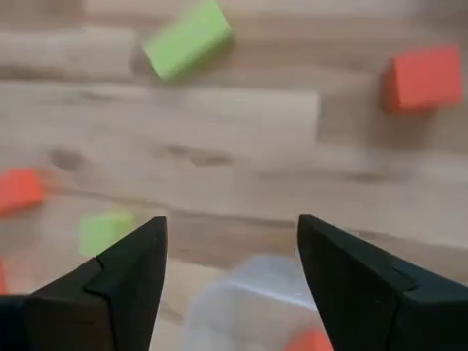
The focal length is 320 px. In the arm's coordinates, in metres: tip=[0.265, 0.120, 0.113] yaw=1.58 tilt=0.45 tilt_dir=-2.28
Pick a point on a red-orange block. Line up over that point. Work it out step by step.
Red-orange block: pixel (423, 76)
Where the gripper would land: (282, 186)
Gap right in the image: about 0.077 m
Gap up in the image: about 0.065 m
Image right, in the arm's axes = (cos(yaw), sin(yaw)) = (cos(1.58), sin(1.58)) = (-0.009, 1.000)
Image up, in the arm's axes = (-sin(yaw), cos(yaw)) = (-1.000, -0.009)
Move = gap right * image right + gap up * image up = 0.077 * (-0.009, 1.000) + 0.065 * (-1.000, -0.009) = (-0.066, 0.076) m
New position = tip + move = (0.265, 0.120) + (-0.066, 0.076) = (0.199, 0.196) m
Length of the move = sqrt((-0.066)^2 + 0.076^2) = 0.101 m
Lined up before moving (within 0.02 m)? 0.101 >= 0.02, so no
